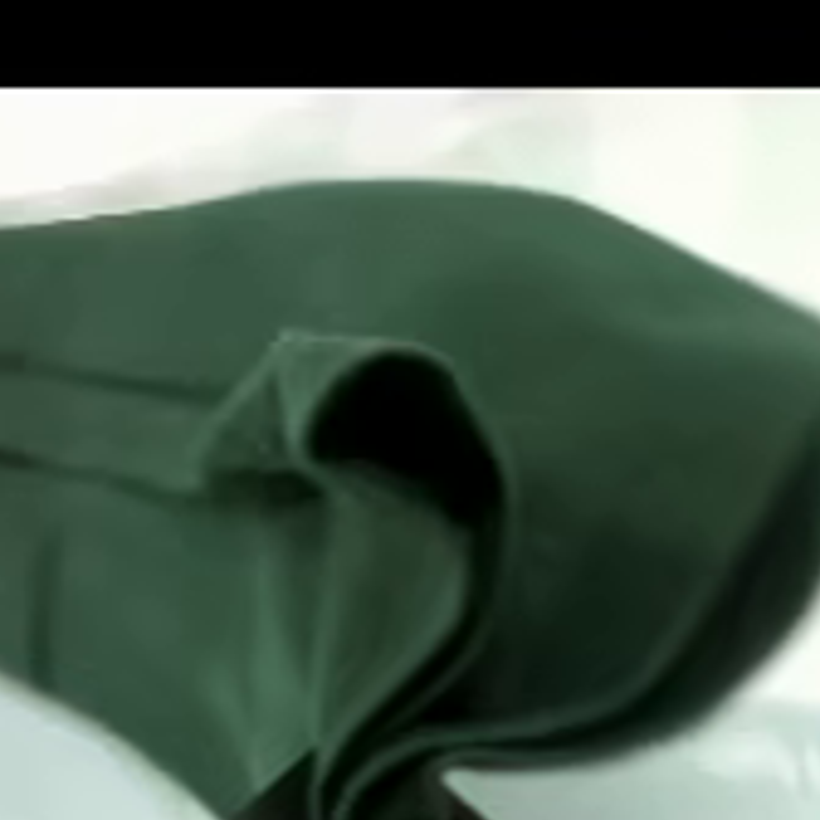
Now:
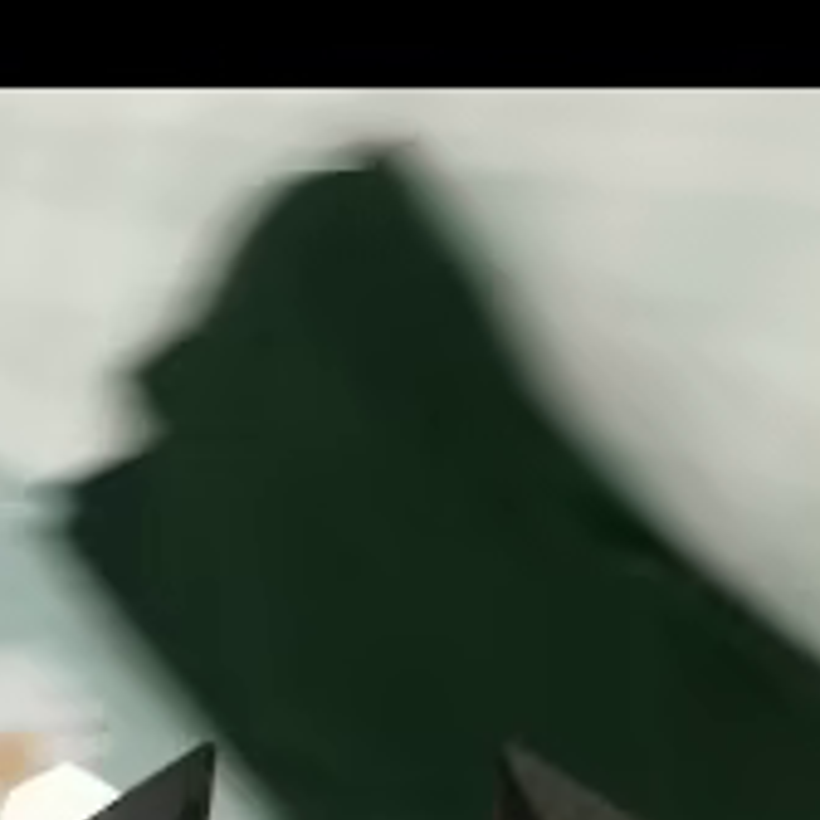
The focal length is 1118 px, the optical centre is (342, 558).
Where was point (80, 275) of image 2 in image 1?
out of view
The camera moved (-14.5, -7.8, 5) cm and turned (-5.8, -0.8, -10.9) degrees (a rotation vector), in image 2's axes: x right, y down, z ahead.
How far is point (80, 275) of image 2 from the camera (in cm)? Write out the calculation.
Match in image 1: out of view, so can't triangulate
Depth: about 51.0 cm
